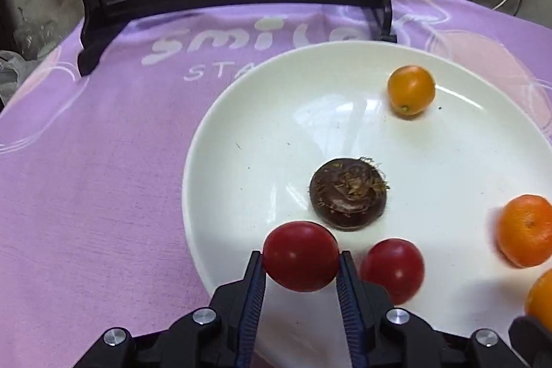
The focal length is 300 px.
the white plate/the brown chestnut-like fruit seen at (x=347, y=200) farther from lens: The white plate
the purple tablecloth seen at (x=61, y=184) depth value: 0.178 meters
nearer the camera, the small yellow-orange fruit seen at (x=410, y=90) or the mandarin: The mandarin
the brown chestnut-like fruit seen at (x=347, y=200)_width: 0.041 meters
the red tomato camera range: 0.109 meters
